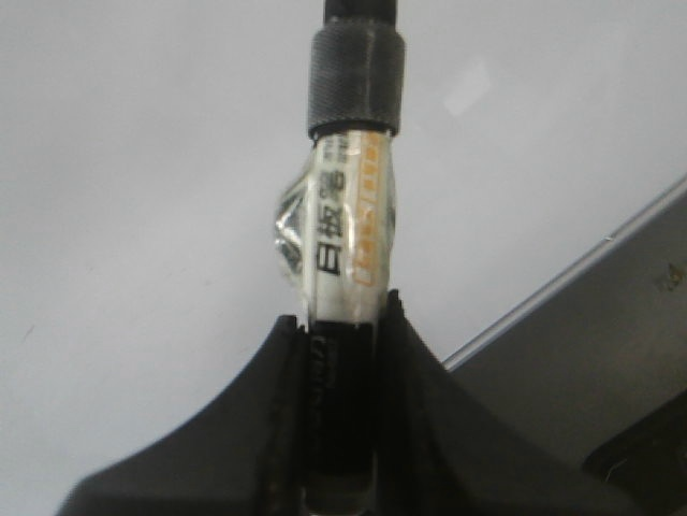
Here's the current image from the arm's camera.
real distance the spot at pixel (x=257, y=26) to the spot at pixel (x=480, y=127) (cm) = 15
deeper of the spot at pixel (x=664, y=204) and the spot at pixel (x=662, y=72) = spot at pixel (x=664, y=204)
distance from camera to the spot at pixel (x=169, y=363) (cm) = 36
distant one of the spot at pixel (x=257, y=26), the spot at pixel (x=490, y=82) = spot at pixel (x=490, y=82)
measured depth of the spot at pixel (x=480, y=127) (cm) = 33
